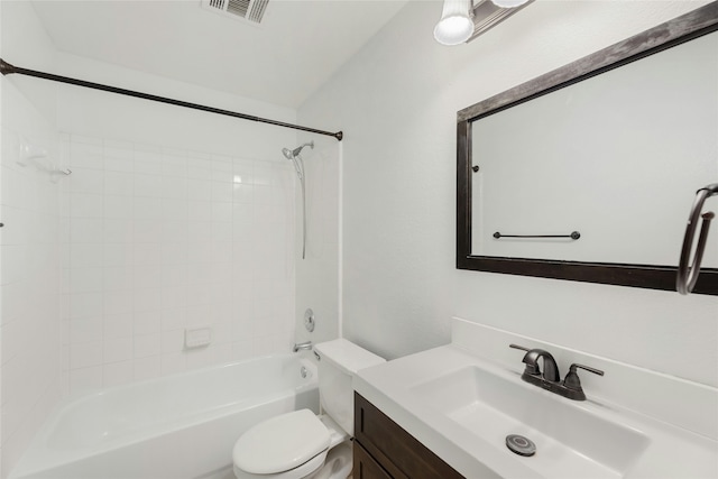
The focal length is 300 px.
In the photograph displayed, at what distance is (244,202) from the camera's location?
7.91 ft

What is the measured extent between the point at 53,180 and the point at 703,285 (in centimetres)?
273

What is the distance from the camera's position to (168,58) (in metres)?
1.89

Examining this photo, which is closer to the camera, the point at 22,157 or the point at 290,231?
the point at 22,157

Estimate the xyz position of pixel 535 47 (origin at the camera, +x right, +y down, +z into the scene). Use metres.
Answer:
(0.58, -0.63, 0.97)

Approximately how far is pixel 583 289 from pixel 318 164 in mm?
1814

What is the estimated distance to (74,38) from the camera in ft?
5.56

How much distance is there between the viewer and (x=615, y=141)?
801 millimetres

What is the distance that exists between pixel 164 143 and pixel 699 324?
9.02 feet

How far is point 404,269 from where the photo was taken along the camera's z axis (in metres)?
1.46

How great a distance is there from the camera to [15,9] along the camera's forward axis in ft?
4.16

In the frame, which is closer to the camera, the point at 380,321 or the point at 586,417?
the point at 586,417

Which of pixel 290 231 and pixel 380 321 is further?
pixel 290 231

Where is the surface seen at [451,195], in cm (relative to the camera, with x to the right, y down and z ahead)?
(38, -18, 124)

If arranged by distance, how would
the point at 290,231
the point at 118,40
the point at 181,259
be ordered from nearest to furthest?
the point at 118,40
the point at 181,259
the point at 290,231

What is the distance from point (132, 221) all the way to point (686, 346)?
2.67m

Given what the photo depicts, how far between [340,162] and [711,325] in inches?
68.0

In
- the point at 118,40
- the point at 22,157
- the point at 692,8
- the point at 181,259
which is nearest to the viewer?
the point at 692,8

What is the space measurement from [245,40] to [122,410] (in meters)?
2.38

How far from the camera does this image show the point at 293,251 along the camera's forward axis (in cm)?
261

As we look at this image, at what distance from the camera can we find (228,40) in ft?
5.61

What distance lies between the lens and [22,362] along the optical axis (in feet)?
4.35

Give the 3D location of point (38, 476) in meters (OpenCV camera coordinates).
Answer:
(-1.29, 0.96, 1.20)
